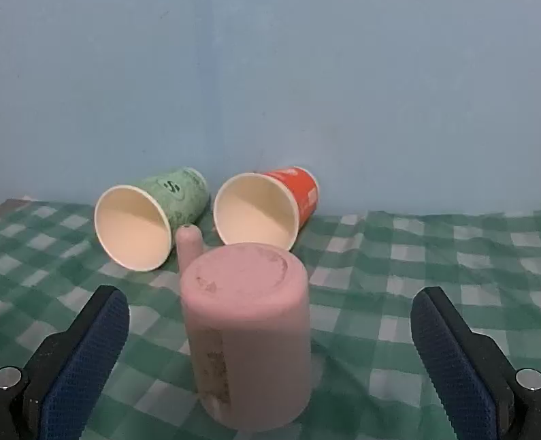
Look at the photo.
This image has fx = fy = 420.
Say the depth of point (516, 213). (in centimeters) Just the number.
43.8
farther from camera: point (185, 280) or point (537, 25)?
point (537, 25)
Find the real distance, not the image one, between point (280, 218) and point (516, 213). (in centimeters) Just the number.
28.1
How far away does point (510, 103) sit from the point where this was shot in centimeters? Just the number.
39.0
